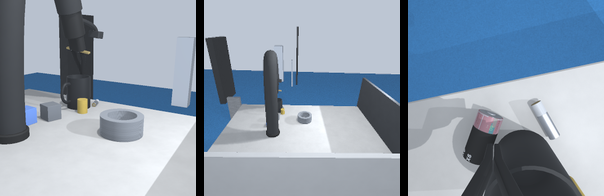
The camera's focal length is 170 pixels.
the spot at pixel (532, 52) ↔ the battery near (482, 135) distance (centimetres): 96.7
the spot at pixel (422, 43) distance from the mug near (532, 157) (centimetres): 120.4
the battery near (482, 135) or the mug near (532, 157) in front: mug
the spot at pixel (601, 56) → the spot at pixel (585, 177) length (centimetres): 103.7
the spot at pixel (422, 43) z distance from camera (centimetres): 109.6
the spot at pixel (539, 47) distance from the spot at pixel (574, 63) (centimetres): 24.2
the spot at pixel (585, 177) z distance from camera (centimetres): 22.4
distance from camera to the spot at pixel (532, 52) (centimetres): 107.7
